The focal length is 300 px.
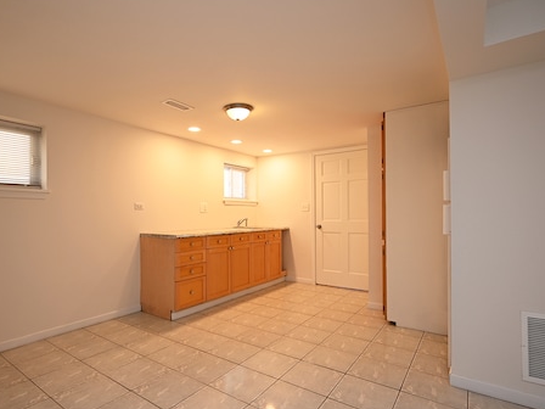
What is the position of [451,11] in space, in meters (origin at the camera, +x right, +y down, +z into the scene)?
(0.83, -0.91, 1.59)

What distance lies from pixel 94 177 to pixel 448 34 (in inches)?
132

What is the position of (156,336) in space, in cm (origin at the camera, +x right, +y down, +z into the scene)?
(-120, 135, 292)

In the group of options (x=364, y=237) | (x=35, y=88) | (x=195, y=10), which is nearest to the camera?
(x=195, y=10)

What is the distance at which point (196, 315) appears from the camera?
11.8 feet

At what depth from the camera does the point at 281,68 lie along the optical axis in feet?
8.01

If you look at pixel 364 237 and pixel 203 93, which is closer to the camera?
pixel 203 93

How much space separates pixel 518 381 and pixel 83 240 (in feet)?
12.7

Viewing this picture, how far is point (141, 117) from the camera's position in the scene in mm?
3394

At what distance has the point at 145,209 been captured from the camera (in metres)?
3.82

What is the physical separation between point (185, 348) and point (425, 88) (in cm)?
325

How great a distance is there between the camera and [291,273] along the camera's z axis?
5575 millimetres

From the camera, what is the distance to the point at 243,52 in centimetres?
217

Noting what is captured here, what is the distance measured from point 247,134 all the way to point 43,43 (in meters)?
2.69

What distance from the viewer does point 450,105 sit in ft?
7.84

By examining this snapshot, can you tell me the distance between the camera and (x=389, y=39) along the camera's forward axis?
215 centimetres

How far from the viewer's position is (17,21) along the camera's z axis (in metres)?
1.67

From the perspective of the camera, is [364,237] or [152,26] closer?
[152,26]

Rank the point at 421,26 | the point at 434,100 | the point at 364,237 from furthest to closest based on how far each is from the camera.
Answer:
the point at 364,237 → the point at 434,100 → the point at 421,26

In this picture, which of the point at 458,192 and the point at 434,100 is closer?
the point at 458,192

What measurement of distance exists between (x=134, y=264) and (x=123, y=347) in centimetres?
122

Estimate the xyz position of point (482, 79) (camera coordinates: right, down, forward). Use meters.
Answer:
(1.41, -0.85, 2.30)

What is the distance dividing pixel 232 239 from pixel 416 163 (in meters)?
2.43
